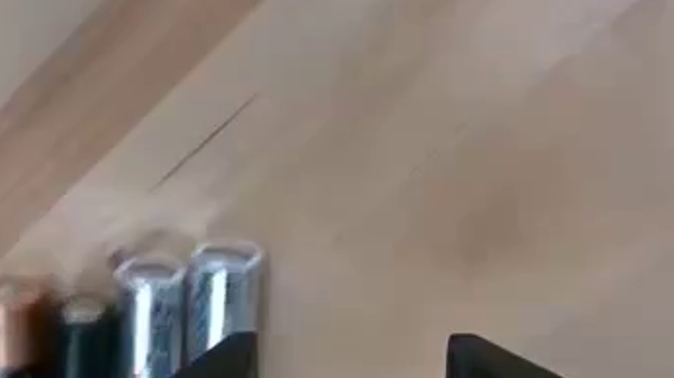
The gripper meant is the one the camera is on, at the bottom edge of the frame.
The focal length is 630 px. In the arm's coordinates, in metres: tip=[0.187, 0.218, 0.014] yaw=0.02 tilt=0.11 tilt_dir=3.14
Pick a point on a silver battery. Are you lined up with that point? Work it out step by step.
Silver battery: pixel (228, 262)
Spot straight below the gripper: (365, 305)
Gap right in the image ≈ -0.028 m
Gap up in the image ≈ 0.010 m
Image right, in the arm's axes = (cos(yaw), sin(yaw)) = (cos(0.02), sin(0.02)) = (1.000, 0.020)
Image up, in the arm's axes = (-sin(yaw), cos(yaw)) = (-0.020, 1.000)
Move = gap right × image right + gap up × image up = -0.028 × (1.000, 0.020) + 0.010 × (-0.020, 1.000) = (-0.028, 0.009) m
Target = tip + move = (0.187, 0.218) + (-0.028, 0.009) = (0.159, 0.227) m
Length of the move = √((-0.028)² + 0.009²) = 0.029 m
Lined up (within 0.02 m)? 0.029 ≥ 0.02, so no
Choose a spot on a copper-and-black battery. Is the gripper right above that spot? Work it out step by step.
Copper-and-black battery: pixel (12, 306)
Spot straight below the gripper: (365, 305)
Gap right in the image ≈ -0.071 m
Gap up in the image ≈ 0.002 m
Image right, in the arm's axes = (cos(yaw), sin(yaw)) = (cos(0.02), sin(0.02)) = (1.000, 0.020)
Image up, in the arm's axes = (-sin(yaw), cos(yaw)) = (-0.020, 1.000)
Move = gap right × image right + gap up × image up = -0.071 × (1.000, 0.020) + 0.002 × (-0.020, 1.000) = (-0.071, 0.001) m
Target = tip + move = (0.187, 0.218) + (-0.071, 0.001) = (0.116, 0.219) m
Length of the move = √((-0.071)² + 0.001²) = 0.071 m
Lined up (within 0.02 m)? 0.071 ≥ 0.02, so no
